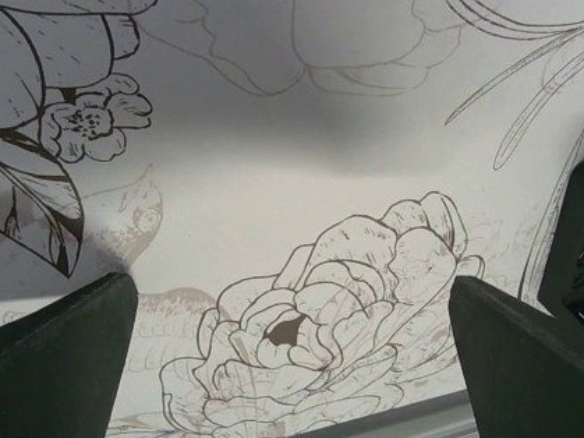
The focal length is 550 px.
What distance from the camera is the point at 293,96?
0.453ft

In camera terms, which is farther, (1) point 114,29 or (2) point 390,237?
(2) point 390,237

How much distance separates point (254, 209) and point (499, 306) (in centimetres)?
7.1

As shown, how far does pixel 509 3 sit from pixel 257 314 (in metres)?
0.120

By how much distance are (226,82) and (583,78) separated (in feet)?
0.394

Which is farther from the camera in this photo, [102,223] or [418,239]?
[418,239]

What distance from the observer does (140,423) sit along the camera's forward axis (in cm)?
19.5

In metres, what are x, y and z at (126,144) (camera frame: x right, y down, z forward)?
(-0.039, -0.018, 0.128)

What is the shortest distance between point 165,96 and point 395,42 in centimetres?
6.0

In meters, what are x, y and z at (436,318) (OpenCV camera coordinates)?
(0.061, 0.042, 0.230)

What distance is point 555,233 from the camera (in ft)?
0.738

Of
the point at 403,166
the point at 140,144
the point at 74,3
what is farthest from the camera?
the point at 403,166

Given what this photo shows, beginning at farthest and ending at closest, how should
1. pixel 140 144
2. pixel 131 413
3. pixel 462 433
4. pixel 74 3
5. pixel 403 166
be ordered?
pixel 462 433, pixel 131 413, pixel 403 166, pixel 140 144, pixel 74 3

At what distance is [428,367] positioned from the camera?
0.832 ft

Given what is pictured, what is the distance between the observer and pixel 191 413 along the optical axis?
20.3 cm

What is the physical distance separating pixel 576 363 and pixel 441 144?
0.096m

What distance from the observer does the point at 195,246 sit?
0.509ft

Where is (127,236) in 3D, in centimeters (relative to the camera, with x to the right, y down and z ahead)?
(-4.3, 0.5, 14.4)

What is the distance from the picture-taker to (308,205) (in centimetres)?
16.2

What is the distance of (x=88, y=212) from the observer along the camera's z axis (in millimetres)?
135

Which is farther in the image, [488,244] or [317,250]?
[488,244]

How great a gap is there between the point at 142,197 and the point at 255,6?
54 mm

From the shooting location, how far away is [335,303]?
0.196 metres
